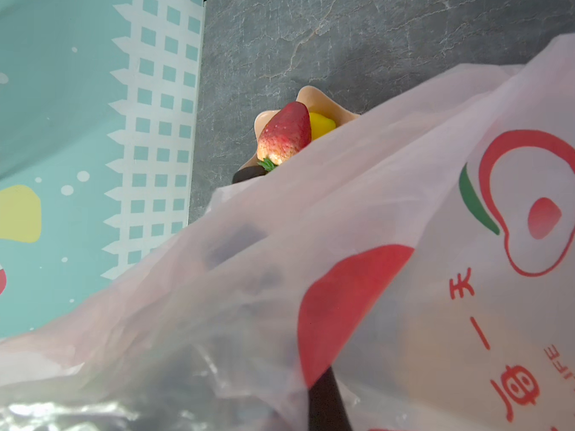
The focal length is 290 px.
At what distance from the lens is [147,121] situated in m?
0.677

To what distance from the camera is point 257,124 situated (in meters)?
0.411

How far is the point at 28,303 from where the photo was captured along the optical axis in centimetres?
62.6

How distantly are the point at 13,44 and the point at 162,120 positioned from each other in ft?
0.866

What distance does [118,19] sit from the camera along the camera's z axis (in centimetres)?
58.5

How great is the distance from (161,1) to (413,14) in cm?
57.7

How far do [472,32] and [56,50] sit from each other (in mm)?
678

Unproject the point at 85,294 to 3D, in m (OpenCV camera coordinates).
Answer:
(-0.449, 0.162, 0.690)

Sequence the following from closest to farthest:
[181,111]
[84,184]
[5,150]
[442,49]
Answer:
[442,49] → [5,150] → [84,184] → [181,111]

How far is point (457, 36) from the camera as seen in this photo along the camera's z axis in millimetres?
277

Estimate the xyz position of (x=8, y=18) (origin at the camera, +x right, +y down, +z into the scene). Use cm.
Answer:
(-46.0, -30.7, 48.7)

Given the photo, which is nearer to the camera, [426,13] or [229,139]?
[426,13]

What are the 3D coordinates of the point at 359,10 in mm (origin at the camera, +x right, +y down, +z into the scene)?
(96, -252, 353)

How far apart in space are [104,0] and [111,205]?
39.3cm

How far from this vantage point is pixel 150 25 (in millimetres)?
625

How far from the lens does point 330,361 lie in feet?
0.276

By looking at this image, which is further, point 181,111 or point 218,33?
point 181,111

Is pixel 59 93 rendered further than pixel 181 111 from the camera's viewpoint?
No

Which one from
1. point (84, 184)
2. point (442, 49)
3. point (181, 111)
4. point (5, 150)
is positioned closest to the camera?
point (442, 49)

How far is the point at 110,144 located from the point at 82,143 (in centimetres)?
4.8

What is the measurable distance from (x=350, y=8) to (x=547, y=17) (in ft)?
0.726

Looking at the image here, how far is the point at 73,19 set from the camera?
0.540 metres

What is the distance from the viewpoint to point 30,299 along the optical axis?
2.049ft
